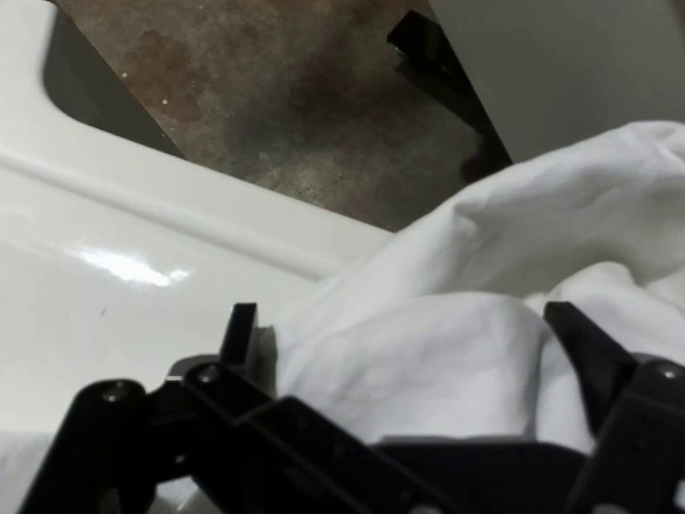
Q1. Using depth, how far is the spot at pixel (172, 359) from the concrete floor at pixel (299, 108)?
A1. 1067 millimetres

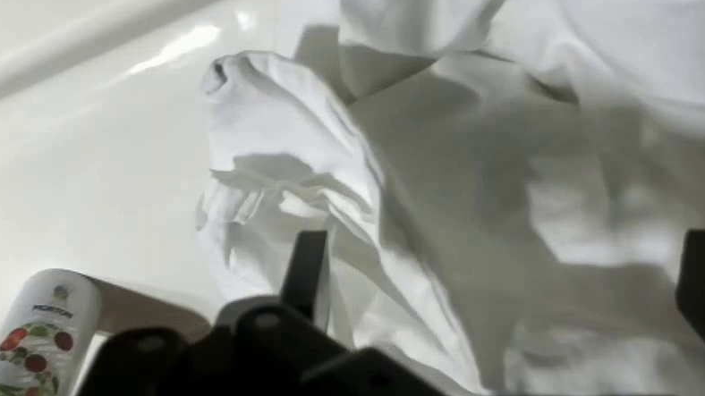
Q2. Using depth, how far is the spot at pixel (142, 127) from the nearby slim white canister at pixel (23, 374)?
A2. 116 millimetres

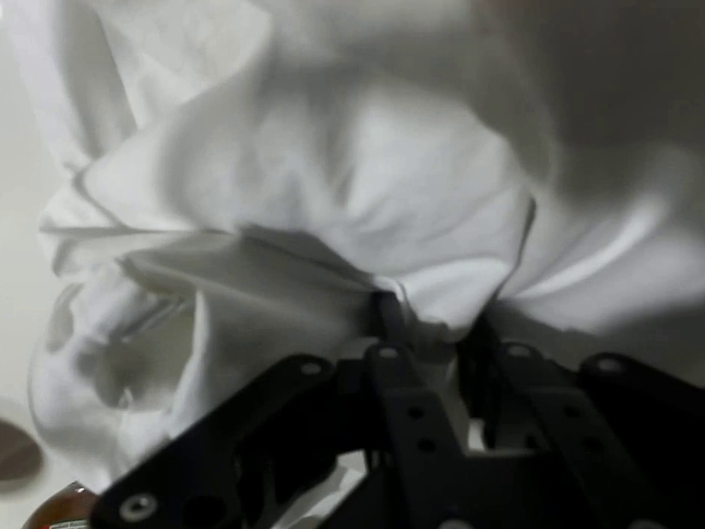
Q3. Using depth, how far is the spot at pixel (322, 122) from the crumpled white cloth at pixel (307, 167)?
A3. 11 millimetres

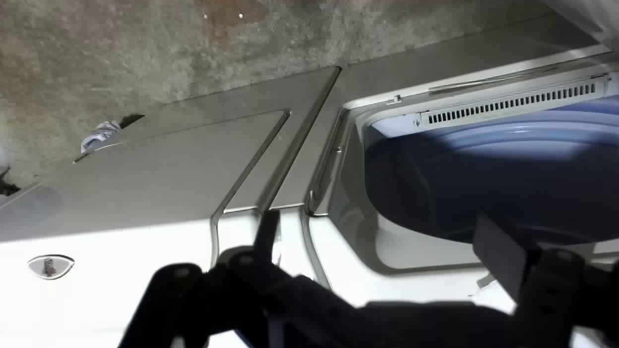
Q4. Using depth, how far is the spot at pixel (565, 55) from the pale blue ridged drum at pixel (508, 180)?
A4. 337 millimetres

